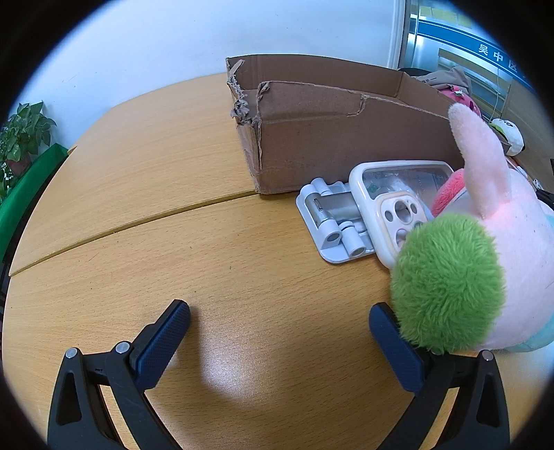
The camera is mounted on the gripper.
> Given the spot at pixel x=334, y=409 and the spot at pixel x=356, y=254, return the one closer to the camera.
The spot at pixel x=334, y=409
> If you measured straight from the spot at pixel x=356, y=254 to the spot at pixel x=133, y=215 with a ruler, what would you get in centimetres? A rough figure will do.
18 cm
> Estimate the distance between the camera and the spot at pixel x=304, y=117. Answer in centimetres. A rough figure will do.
10 cm
